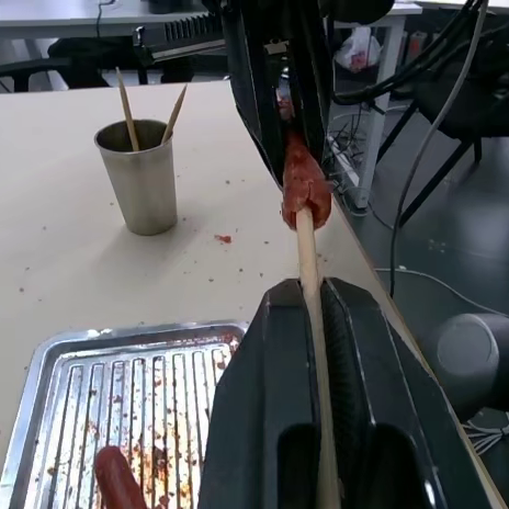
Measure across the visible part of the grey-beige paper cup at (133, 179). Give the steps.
Real size ≈ 5.4 cm
Endpoints: (113, 187), (172, 165)
Apparent size = sqrt((172 - 113)^2 + (187 - 165)^2) = 63 px
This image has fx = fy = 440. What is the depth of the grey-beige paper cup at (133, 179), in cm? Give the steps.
Distance from the camera = focal length * real size / apparent size = 440 * 5.4 / 63 = 37.7 cm
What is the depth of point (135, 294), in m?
0.340
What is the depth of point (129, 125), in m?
0.375
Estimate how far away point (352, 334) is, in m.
0.070
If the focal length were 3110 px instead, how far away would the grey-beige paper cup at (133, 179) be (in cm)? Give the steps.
Distance from the camera = focal length * real size / apparent size = 3110 * 5.4 / 63 = 266.6 cm
